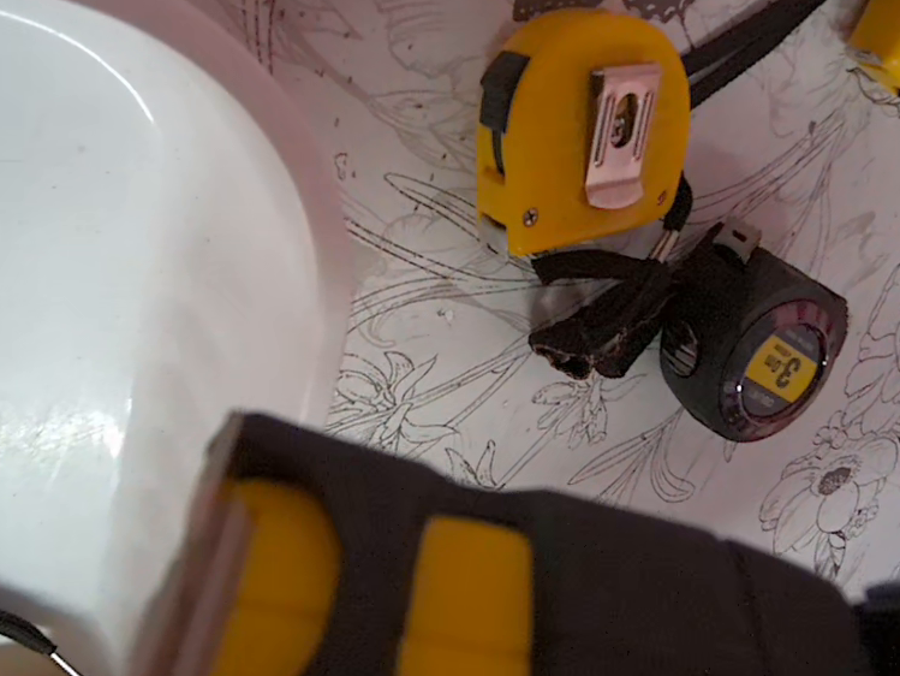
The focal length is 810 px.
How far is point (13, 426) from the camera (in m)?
0.177
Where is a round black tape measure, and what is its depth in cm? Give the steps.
Location: (757, 325)
Endpoints: (691, 412), (792, 266)
Span in the image = sqrt((792 - 691)^2 + (412 - 266)^2) = 178 px
Real span: about 5.3 cm
Depth = focal length * real span / span in the image = 810 * 5.3 / 178 = 24.1 cm
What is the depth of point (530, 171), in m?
0.193
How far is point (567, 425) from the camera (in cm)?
27.2
